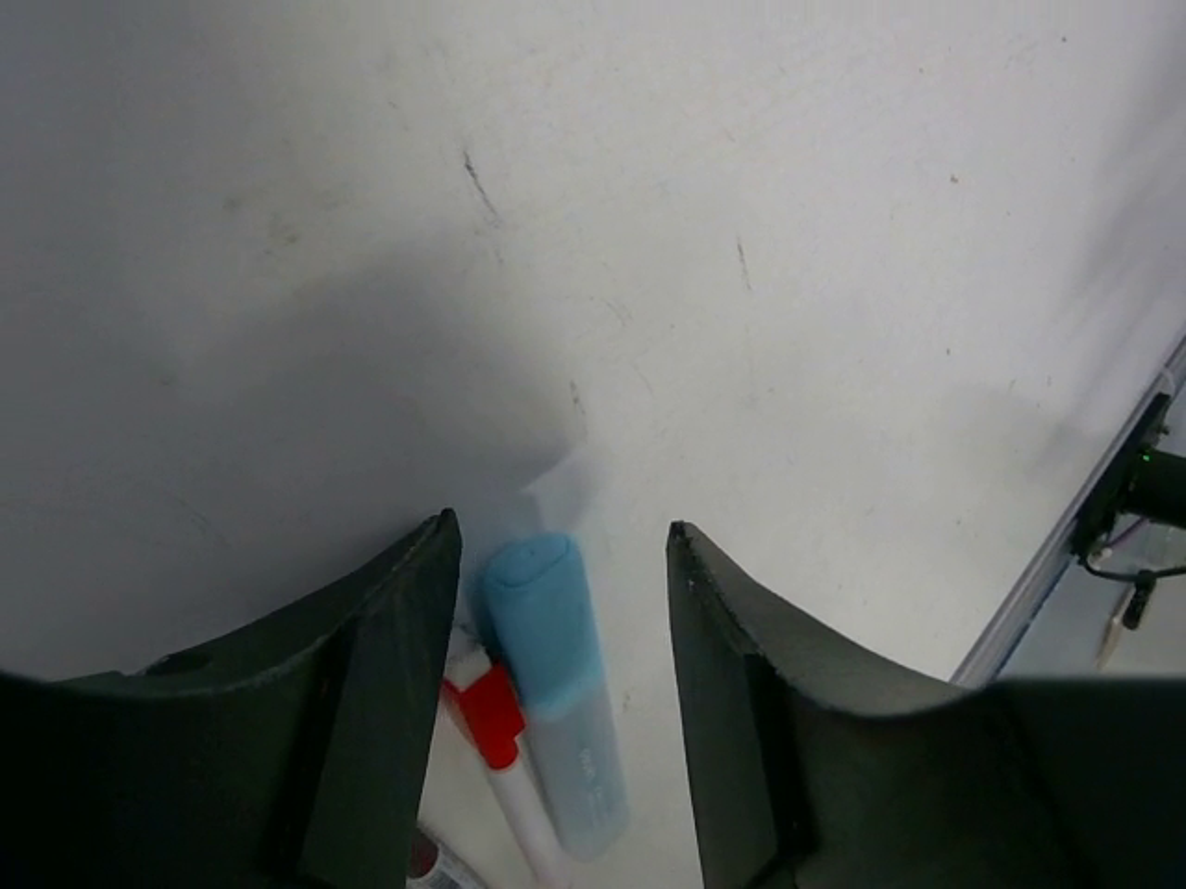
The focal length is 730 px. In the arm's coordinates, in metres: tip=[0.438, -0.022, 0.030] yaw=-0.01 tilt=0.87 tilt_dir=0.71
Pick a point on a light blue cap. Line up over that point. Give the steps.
Light blue cap: pixel (532, 584)
Going straight down, the gripper lands at: (510, 506)
Offset right in the picture ~ -0.002 m
Offset up in the picture ~ -0.016 m
Picture right, in the arm's axes = (cos(yaw), sin(yaw)) = (cos(-0.01), sin(-0.01)) = (1.000, -0.010)
Picture up, in the arm's axes = (-sin(yaw), cos(yaw)) = (0.010, 1.000)
Move = offset right * picture right + offset up * picture up = -0.002 * (1.000, -0.010) + (-0.016) * (0.010, 1.000) = (-0.002, -0.016) m
New position = tip + move = (0.438, -0.022) + (-0.002, -0.016) = (0.436, -0.038) m
Length of the move = sqrt((-0.002)**2 + (-0.016)**2) = 0.016 m
Lined up to begin with (within 0.02 m)? 0.016 < 0.02, so yes
